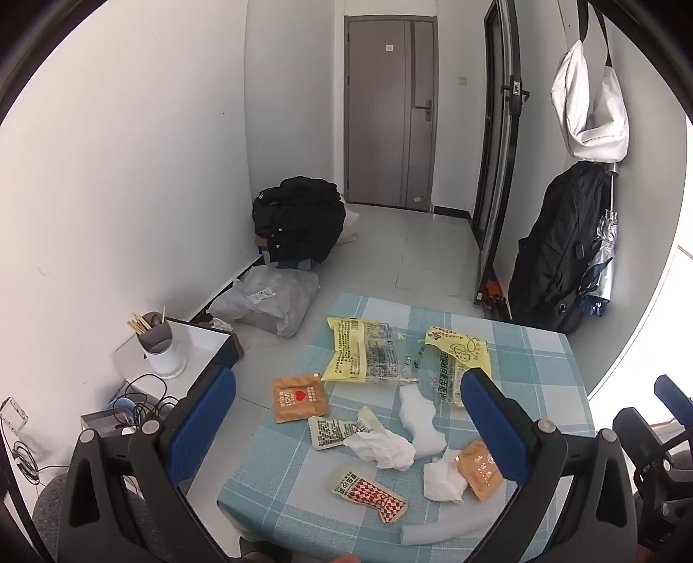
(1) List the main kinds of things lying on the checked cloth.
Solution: Printed packets, crumpled white tissues, pale foam-like pieces
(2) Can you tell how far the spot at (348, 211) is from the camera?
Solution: 152.9 centimetres.
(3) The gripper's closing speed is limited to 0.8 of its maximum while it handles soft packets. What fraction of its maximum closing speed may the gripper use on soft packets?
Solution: 0.8 of maximum
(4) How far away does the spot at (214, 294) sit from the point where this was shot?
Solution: 106.7 centimetres.
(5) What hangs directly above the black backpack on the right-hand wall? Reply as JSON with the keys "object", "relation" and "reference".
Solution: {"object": "white bag", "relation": "above", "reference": "black backpack"}
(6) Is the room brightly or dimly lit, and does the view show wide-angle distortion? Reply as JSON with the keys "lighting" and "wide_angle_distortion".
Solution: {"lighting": "bright", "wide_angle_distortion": true}
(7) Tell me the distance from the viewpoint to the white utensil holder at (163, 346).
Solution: 61.0 centimetres.
